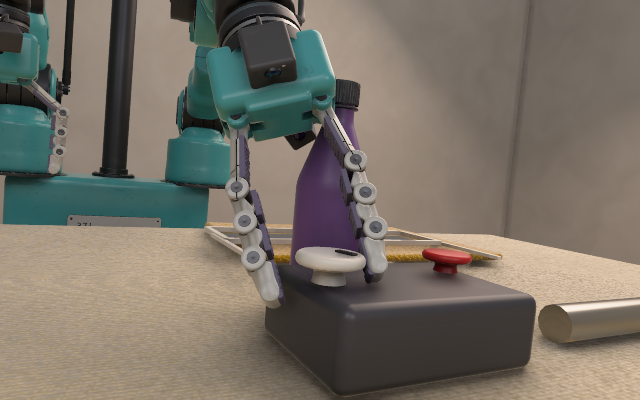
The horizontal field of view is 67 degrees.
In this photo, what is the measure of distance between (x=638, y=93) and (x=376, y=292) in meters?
3.304

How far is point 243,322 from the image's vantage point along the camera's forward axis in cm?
35.8

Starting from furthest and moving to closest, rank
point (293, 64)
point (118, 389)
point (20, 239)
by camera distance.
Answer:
point (20, 239), point (293, 64), point (118, 389)

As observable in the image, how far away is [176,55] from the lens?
248.5 centimetres

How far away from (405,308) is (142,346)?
0.163 metres

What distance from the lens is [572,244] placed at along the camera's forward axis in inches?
127.01

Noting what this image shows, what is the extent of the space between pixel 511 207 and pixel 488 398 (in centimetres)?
368.3

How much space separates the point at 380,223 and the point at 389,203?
293.9 centimetres

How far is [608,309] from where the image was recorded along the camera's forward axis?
389mm

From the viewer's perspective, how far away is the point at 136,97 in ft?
7.926

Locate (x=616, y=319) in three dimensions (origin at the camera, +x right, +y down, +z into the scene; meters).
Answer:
(0.240, 0.097, 0.388)

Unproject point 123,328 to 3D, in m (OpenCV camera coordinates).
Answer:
(-0.133, 0.087, 0.324)

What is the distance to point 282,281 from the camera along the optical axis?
0.312 meters

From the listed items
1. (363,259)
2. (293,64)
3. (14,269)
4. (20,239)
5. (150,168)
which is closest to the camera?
(363,259)

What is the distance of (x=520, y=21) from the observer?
141.66 inches

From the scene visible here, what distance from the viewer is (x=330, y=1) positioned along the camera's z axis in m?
2.861

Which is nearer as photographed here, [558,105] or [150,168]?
[150,168]

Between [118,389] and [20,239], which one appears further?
[20,239]

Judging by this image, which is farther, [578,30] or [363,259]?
[578,30]

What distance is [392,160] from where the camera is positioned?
317.8cm

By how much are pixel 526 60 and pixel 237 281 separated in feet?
12.228

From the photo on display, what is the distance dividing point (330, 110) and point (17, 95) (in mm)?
813

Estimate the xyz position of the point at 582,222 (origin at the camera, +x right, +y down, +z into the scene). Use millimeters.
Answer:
(1736, 149, 3171)
